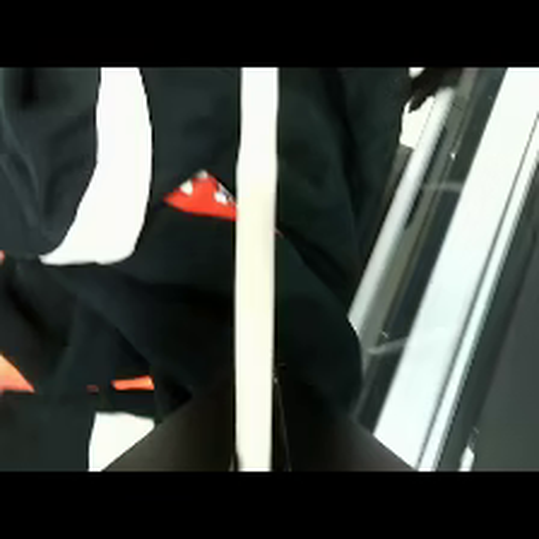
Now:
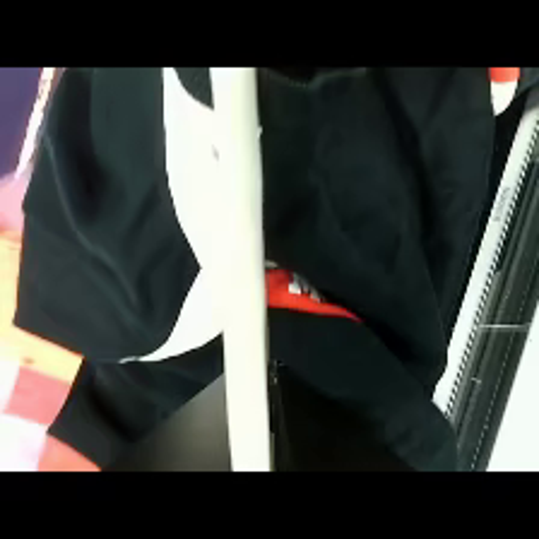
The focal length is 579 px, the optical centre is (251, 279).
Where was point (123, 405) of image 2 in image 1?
[41, 302]
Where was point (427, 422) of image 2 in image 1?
[336, 333]
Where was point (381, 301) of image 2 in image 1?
[302, 216]
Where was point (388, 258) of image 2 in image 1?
[312, 178]
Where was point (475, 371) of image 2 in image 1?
[383, 305]
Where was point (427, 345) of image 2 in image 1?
[341, 263]
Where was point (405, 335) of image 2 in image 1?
[322, 252]
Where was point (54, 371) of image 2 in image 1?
out of view
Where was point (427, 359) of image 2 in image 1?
[340, 278]
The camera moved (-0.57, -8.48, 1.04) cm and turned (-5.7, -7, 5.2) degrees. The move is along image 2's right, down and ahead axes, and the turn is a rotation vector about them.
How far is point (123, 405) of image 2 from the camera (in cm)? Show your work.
In image 1: (41, 302)
Lens distortion: small
Without the rotation = (41, 302) rotated by (5.7, 7, -5.2) degrees = (118, 260)
Disparity in y = 260 - 405 = -145 px
Pixels from centre = 260 - 279 = -19 px
Depth = (focal length * move down - pixels from centre * move ahead) / disparity = (579 * (-8.48) - (-19) * 1.04) / (-145) = (-4909.92 - (-19.76)) / (-145) = -4890.16 / (-145) = 33.7 cm
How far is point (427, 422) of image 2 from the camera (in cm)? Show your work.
In image 1: (336, 333)
Lens distortion: small
Without the rotation = (336, 333) rotated by (5.7, 7, -5.2) degrees = (412, 265)
Disparity in y = 265 - 422 = -157 px
Pixels from centre = 265 - 279 = -14 px
Depth = (focal length * move down - pixels from centre * move ahead) / disparity = (579 * (-8.48) - (-14) * 1.04) / (-157) = (-4909.92 - (-14.56)) / (-157) = -4895.36 / (-157) = 31.2 cm
